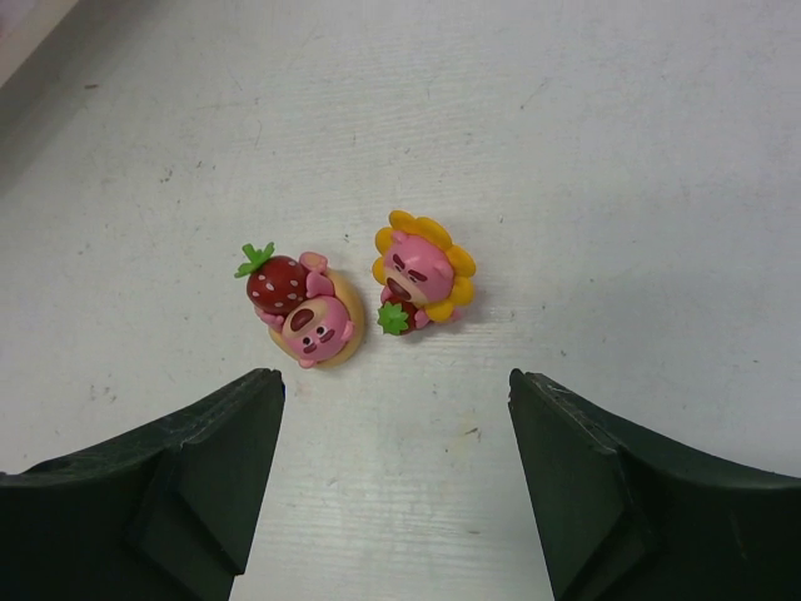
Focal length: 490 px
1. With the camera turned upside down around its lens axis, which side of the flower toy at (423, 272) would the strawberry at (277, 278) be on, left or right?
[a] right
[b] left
a
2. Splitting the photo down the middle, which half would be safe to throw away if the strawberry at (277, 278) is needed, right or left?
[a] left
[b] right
b
